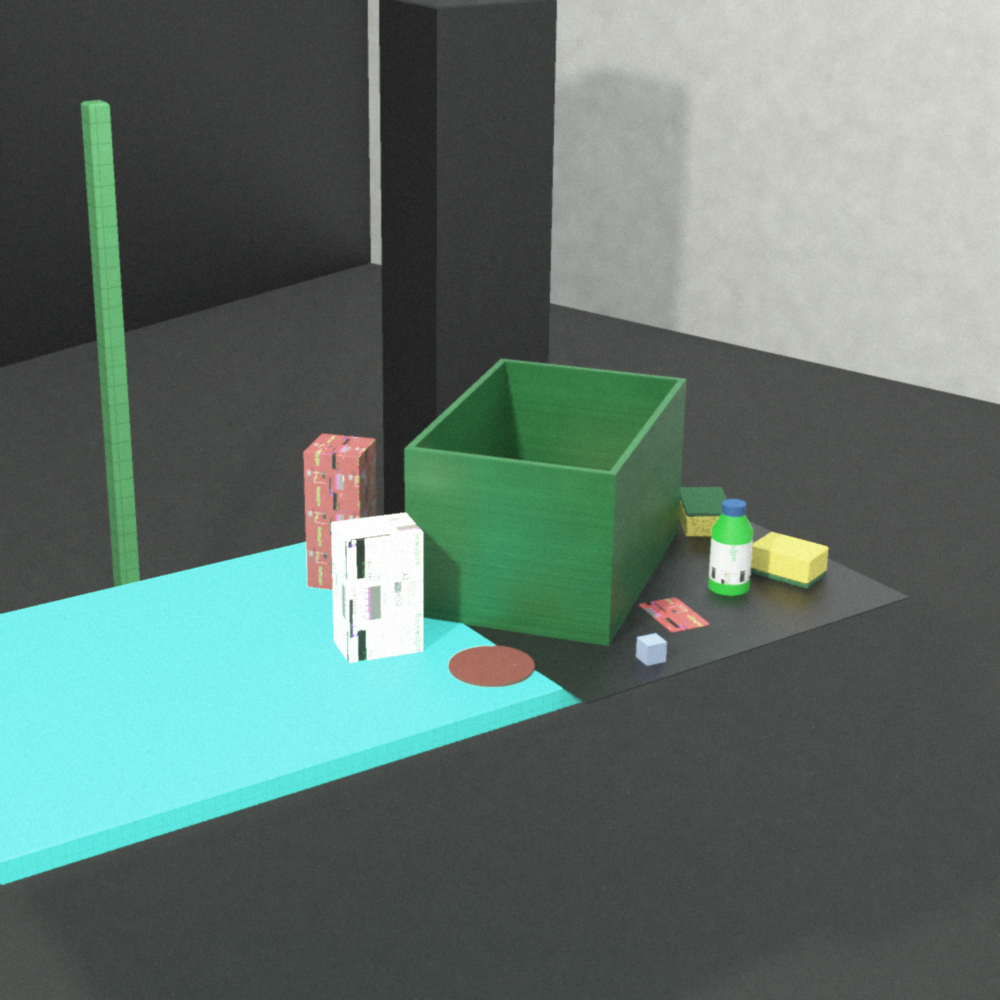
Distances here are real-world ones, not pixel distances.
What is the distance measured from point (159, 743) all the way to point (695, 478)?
9.939 ft

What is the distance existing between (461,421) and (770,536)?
435mm

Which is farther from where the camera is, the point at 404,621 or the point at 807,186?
the point at 807,186

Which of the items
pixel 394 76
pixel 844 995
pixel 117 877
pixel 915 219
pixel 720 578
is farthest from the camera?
pixel 915 219

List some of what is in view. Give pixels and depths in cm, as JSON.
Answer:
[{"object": "cube", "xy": [651, 649], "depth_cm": 219.2}, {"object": "sponge", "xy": [700, 509], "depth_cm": 256.0}]

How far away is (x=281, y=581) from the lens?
94.88 inches

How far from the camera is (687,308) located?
6090 millimetres

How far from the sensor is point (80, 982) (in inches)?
112.73

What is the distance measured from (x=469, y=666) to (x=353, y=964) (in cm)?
92.5

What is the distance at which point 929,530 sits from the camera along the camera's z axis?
458.6cm

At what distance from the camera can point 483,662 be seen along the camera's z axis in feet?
7.189

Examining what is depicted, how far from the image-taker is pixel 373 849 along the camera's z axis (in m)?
3.221

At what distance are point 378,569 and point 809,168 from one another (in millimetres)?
3819

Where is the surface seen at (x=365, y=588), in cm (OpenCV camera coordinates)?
(-15.6, 10.3, 216.9)

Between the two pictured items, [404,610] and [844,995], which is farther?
[844,995]

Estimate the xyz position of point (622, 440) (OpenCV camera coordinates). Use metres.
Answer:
(0.167, -0.081, 2.551)

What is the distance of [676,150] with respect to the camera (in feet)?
19.501

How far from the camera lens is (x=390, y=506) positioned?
444.2 centimetres
